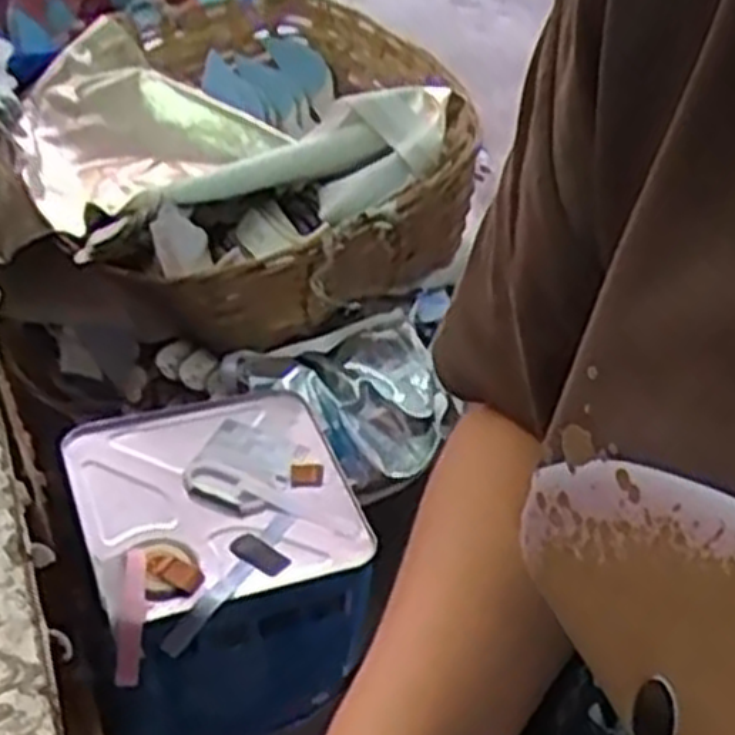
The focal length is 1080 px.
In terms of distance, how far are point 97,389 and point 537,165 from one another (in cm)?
113.4

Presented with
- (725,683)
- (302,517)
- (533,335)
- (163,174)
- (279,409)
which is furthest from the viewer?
(163,174)

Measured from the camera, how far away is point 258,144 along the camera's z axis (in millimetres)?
1421

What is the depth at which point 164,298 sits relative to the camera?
47.46 inches

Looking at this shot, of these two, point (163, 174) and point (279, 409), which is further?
point (163, 174)

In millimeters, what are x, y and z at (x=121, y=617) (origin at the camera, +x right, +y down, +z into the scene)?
(-211, 215, 933)

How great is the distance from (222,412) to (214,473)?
100 millimetres

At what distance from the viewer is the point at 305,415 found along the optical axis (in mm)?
1143

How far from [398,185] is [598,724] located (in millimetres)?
907

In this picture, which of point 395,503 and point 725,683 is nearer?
point 725,683

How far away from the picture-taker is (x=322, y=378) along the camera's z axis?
1.252 m

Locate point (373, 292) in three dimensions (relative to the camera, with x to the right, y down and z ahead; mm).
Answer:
(8, -90, 1311)

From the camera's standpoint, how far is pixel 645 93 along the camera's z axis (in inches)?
11.05

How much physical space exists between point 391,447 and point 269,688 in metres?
0.297

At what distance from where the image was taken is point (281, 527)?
3.397ft

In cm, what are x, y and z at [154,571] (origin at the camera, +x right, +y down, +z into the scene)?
(-19.1, 18.4, 97.7)

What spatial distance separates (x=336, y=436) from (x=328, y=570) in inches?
10.44

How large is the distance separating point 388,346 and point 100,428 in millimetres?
352

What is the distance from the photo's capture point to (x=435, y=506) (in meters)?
0.431

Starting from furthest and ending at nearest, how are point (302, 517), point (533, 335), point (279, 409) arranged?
1. point (279, 409)
2. point (302, 517)
3. point (533, 335)

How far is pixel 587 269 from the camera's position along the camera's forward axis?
322 mm

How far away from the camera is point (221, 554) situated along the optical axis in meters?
1.011

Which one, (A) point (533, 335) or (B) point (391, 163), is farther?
(B) point (391, 163)
